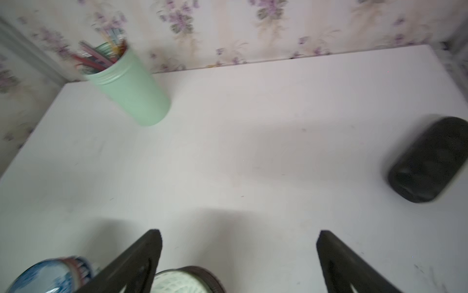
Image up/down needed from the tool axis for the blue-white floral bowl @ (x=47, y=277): down
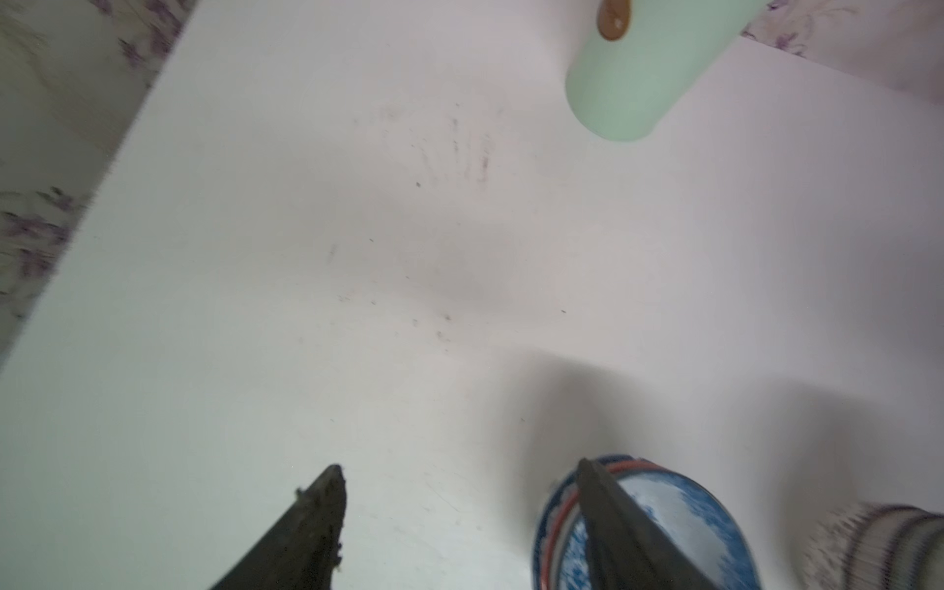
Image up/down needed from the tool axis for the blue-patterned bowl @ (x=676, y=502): down
